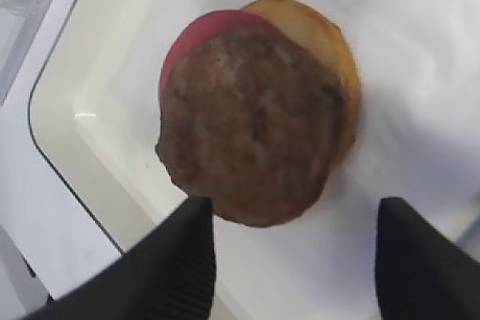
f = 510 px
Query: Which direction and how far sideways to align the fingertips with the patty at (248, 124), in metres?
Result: Left 0.020 m
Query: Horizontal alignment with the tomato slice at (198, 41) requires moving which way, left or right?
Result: Left
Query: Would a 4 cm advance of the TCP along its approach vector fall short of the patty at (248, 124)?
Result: Yep
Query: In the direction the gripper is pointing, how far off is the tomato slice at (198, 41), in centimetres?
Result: 13.3 cm
